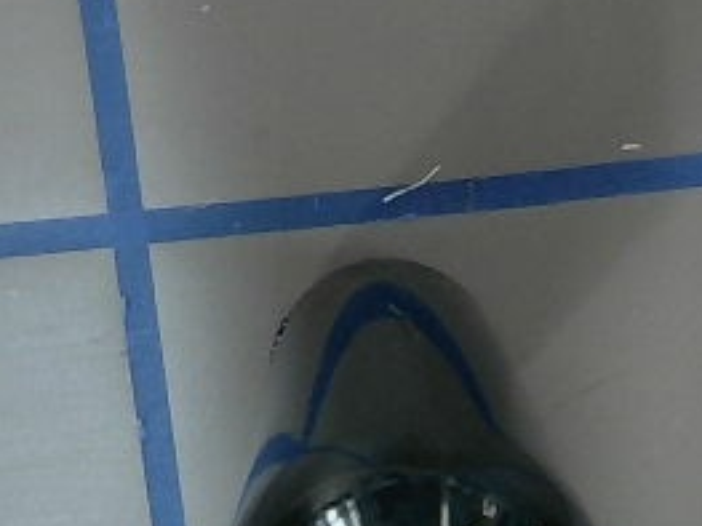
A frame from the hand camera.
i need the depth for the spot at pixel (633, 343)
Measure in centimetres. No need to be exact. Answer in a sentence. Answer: Relative to the camera, the spot at pixel (633, 343) sits at a depth of 37 centimetres.
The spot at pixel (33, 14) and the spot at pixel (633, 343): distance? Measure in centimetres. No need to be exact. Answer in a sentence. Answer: The estimated distance from the spot at pixel (633, 343) to the spot at pixel (33, 14) is 20 centimetres.
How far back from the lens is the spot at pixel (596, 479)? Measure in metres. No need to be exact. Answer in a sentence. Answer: Looking through the camera, the spot at pixel (596, 479) is about 0.37 metres away.
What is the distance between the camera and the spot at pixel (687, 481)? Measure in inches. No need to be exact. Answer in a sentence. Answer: From the viewpoint of this photo, the spot at pixel (687, 481) is 15 inches away.
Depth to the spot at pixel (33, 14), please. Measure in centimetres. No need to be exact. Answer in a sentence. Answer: Seen from the camera, the spot at pixel (33, 14) lies at a depth of 34 centimetres.
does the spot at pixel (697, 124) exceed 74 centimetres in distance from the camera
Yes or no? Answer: No
